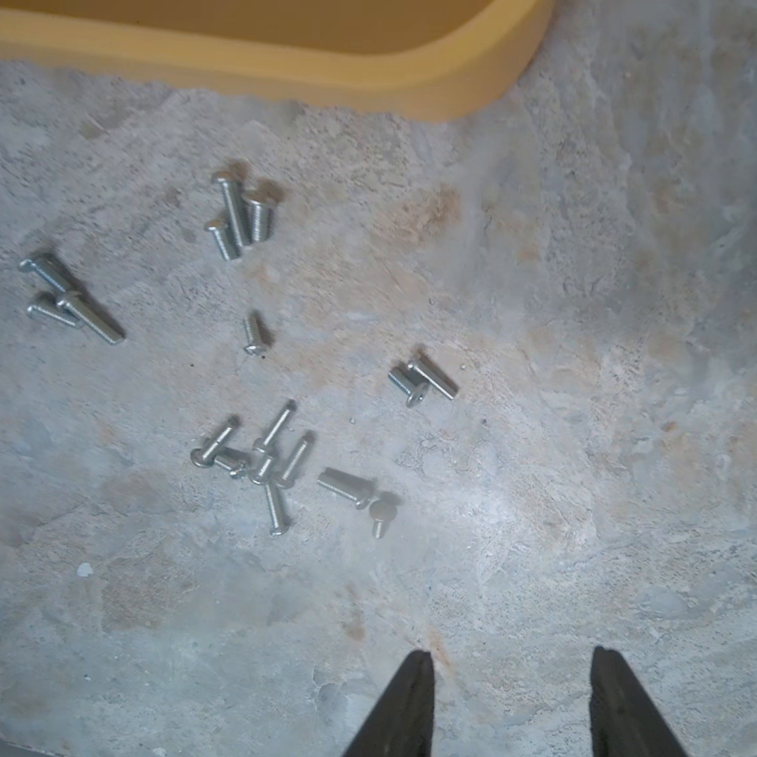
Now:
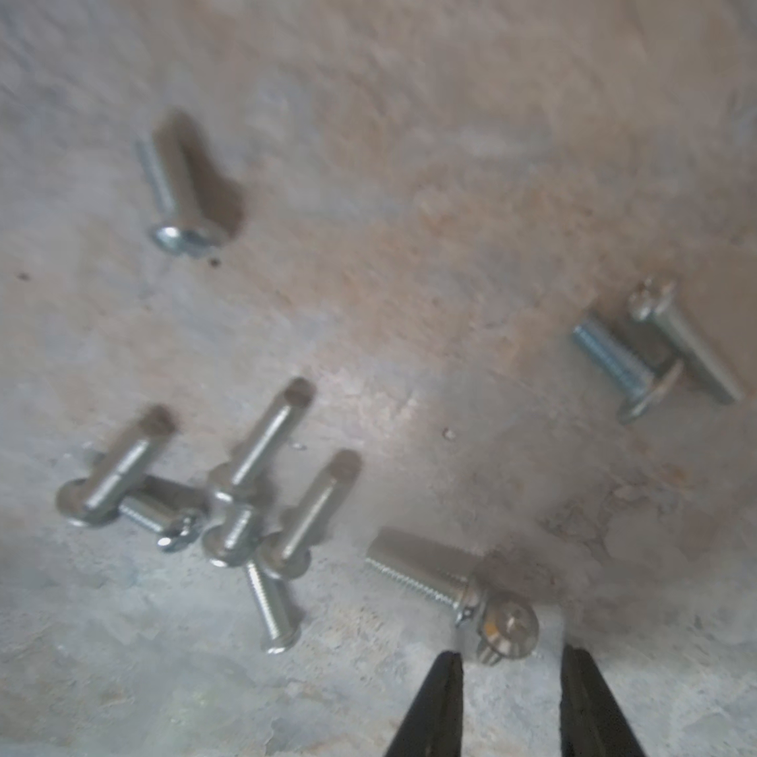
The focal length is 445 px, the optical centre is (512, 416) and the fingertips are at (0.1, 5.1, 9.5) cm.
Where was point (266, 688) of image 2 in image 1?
[270, 572]
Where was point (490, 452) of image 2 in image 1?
[369, 428]
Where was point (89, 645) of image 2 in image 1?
[181, 549]
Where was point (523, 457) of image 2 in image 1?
[382, 430]
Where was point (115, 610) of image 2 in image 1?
[199, 525]
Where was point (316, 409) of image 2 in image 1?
[298, 412]
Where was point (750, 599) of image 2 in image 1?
[493, 495]
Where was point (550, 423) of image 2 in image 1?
[391, 414]
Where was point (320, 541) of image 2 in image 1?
[299, 476]
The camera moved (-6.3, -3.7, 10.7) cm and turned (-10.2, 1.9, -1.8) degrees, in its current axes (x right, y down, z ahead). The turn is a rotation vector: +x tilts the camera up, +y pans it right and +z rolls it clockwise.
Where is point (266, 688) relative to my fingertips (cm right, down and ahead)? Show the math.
Same point in image 1: (270, 572)
Lens distortion: small
With the camera's turn undone = (270, 572) rotated by (10.2, -1.9, 1.8) degrees = (258, 482)
Shift in y = 482 - 688 = -206 px
Pixels from centre = 482 - 416 = 66 px
Depth = (focal length * move down - pixels from centre * move ahead) / shift = (445 * (-3.7) - 66 * 10.7) / (-206) = (-1646.5 - 706.2) / (-206) = -2352.7 / (-206) = 11.4 cm
Right of the camera ~ -6.3 cm
Down from the camera ~ 6.4 cm
From the fingertips = (right, down, depth) - fingertips = (-6.3, 6.4, 11.4) - (0.1, 5.1, 9.5) = (-6.4, 1.3, 1.9) cm
Between the fingers? no
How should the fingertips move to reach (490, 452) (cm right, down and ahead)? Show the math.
Same point in image 1: (369, 428)
Lens distortion: small
With the camera's turn undone = (369, 428) rotated by (10.2, -1.9, 1.8) degrees = (352, 343)
Shift in x = 352 - 490 = -138 px
Pixels from centre = 352 - 512 = -160 px
Depth = (focal length * move right - pixels from centre * move ahead) / shift = (445 * (-6.3) - (-160) * 10.7) / (-138) = (-2803.5 - (-1712)) / (-138) = -1091.5 / (-138) = 7.9 cm
Right of the camera = (x - centre x) * depth / focal length = (490 - 512) * 7.9 / 445 = -0.4 cm
Down from the camera = (y - centre y) * depth / focal length = (452 - 416) * 7.9 / 445 = 0.6 cm
From the fingertips = (right, down, depth) - fingertips = (-0.4, 0.6, 7.9) - (0.1, 5.1, 9.5) = (-0.5, -4.5, -1.6) cm
Between the fingers? no
